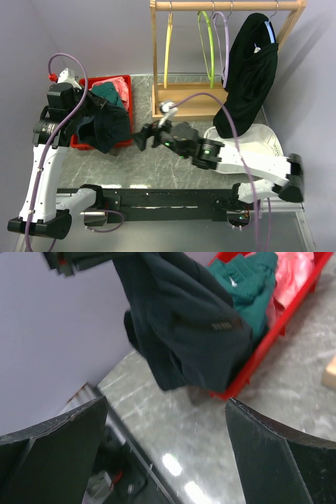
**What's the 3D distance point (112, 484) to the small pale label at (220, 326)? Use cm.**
42 cm

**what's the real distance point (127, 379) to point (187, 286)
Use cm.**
43 cm

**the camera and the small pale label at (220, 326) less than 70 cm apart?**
Yep

